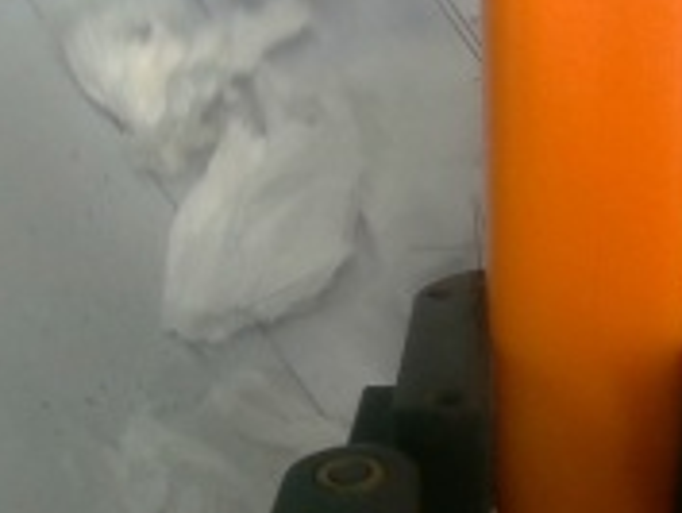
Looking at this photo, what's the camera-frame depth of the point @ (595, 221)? Approximately 8.1 cm
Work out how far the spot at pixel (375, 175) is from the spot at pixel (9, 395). Approximately 8.9 cm
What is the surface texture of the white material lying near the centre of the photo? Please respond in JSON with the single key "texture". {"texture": "crumpled"}
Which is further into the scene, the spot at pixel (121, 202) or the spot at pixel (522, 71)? The spot at pixel (121, 202)
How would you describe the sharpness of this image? The image is rather blurry and lacks fine detail.
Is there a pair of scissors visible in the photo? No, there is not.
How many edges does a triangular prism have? Nine edges.
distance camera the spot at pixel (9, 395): Approximately 18.9 cm
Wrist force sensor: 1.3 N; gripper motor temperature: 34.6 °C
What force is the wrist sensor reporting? The wrist sensor is reporting a force of 1.3 N.
